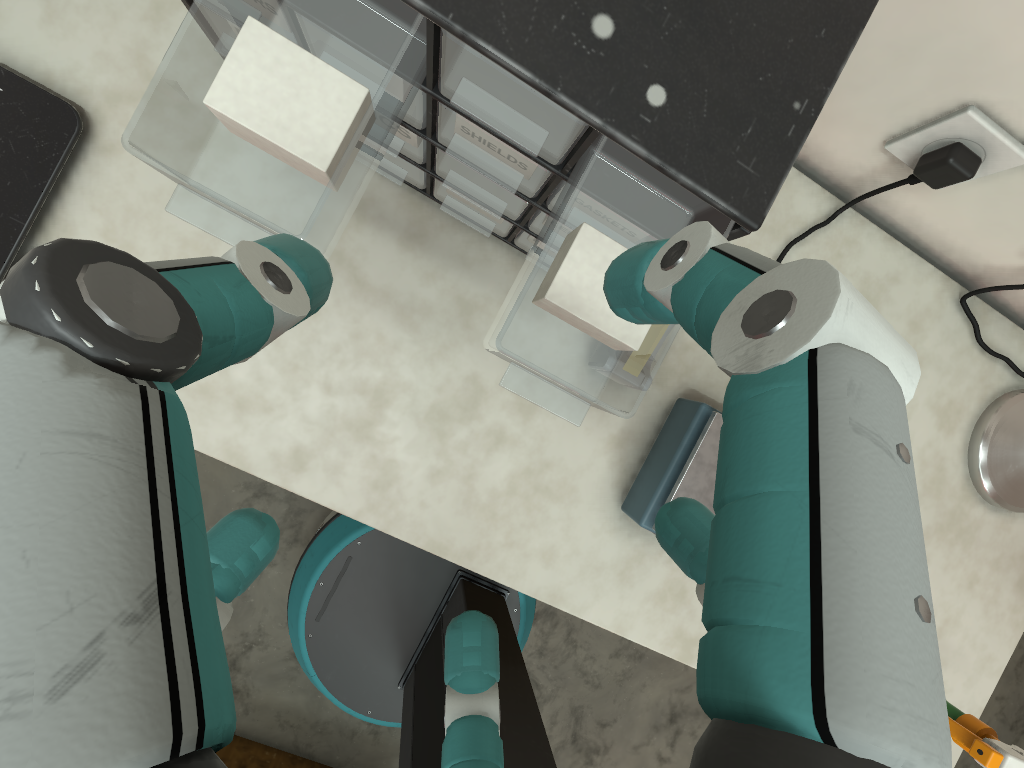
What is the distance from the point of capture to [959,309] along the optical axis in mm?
651

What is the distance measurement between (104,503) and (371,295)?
50.7cm

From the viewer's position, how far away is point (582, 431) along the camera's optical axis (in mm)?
576

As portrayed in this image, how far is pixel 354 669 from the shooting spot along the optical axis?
115.0 centimetres

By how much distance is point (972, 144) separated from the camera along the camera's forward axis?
45.9 cm

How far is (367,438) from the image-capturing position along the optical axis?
53.5 cm

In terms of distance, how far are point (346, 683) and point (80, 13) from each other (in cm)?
124.6

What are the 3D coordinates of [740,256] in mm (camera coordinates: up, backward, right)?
(20, -78, 36)

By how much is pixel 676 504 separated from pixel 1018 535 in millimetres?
880

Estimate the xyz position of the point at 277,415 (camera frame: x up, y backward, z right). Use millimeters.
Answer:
(-33, -518, -245)

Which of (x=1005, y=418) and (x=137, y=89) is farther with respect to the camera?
(x=1005, y=418)

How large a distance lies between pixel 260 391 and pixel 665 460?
43.5cm

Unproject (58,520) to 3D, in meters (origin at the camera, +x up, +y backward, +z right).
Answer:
(-0.011, -0.039, -0.036)

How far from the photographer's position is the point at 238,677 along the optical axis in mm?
1359

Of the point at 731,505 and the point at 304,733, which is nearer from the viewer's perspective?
the point at 731,505

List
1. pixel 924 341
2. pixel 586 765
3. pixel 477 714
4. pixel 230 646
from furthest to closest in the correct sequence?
pixel 586 765, pixel 230 646, pixel 924 341, pixel 477 714

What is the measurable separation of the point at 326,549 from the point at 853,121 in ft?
3.909

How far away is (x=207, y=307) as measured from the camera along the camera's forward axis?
0.067 m

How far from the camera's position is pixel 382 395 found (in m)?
0.535

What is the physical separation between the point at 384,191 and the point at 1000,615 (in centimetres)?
100.0

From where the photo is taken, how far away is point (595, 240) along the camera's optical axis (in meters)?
0.288

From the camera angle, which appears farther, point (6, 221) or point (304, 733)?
point (304, 733)

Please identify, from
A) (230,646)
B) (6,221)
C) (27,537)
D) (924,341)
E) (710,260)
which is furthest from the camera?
(230,646)
